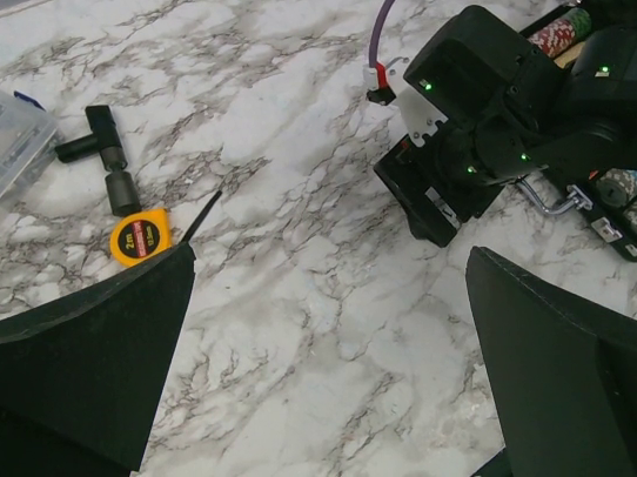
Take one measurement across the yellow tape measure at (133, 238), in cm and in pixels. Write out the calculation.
True size ≈ 6.0 cm
Endpoints: (111, 250), (168, 221)
Apparent size = √((168 - 111)² + (250 - 221)²) = 64 px
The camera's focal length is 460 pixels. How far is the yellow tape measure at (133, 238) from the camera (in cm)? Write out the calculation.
Distance from the camera = focal length × true size / apparent size = 460 × 6.0 / 64 = 43.1 cm
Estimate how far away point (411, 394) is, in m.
0.45
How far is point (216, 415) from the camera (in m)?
0.42
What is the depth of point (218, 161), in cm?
51.1
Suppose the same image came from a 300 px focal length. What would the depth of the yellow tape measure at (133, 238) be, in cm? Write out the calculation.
Distance from the camera = focal length × true size / apparent size = 300 × 6.0 / 64 = 28.1 cm
